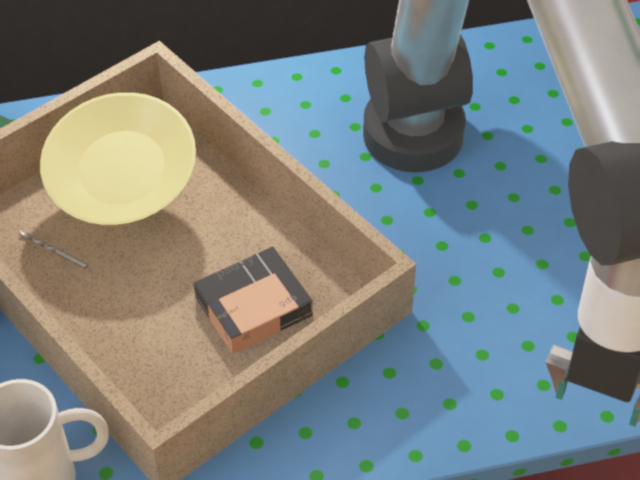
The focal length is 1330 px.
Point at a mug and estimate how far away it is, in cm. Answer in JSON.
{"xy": [48, 449], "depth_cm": 108.9}
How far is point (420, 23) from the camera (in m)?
1.232
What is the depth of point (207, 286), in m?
1.266
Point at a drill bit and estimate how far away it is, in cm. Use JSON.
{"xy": [56, 251], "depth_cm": 132.0}
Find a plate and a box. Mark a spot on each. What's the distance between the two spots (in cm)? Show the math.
Plate: at (117, 158), depth ≈ 132.5 cm
Box: at (253, 299), depth ≈ 125.6 cm
Difference across the image ≈ 19.6 cm
Depth difference = 132.5 - 125.6 = 6.9 cm
Straight-line distance = √(difference across the image² + depth difference²) = √(19.6² + 6.9²) = 20.8 cm
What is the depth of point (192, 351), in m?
1.250
